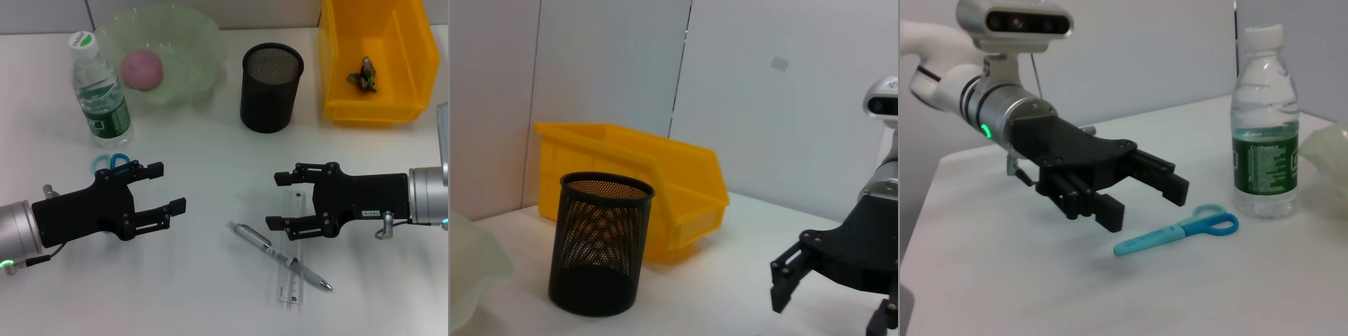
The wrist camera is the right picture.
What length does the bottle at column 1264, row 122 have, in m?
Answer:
About 0.173 metres, I think.
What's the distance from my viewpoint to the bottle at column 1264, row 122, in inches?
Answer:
Close to 14.6 inches.
